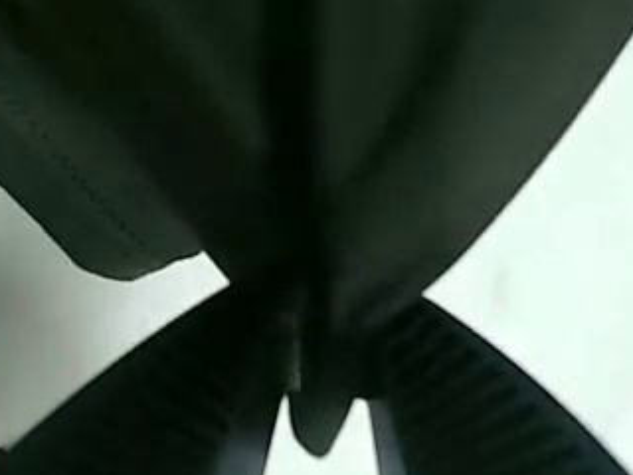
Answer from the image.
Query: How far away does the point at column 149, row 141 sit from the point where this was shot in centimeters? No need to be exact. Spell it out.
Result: Sixteen centimetres
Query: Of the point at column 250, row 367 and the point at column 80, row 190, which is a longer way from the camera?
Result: The point at column 80, row 190
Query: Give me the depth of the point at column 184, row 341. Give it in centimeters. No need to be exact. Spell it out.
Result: Eleven centimetres
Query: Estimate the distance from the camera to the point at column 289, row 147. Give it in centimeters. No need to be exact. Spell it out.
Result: Sixteen centimetres
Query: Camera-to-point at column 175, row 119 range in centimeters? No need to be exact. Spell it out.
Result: Sixteen centimetres
